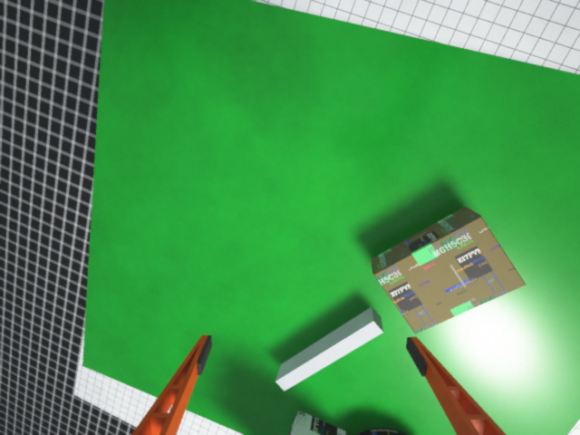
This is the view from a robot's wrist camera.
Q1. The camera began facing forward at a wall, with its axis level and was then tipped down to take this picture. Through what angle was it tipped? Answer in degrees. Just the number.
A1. 71

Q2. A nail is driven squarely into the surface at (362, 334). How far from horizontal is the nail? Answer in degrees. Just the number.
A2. 89

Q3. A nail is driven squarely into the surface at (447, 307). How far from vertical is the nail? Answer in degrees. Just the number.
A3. 0

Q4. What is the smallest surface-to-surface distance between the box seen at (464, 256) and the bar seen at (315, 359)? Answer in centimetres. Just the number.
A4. 2

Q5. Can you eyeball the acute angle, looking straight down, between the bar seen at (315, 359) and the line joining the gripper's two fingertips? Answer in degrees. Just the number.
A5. 43

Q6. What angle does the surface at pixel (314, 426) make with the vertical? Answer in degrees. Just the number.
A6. 0

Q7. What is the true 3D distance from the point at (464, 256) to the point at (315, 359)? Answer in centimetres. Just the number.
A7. 15

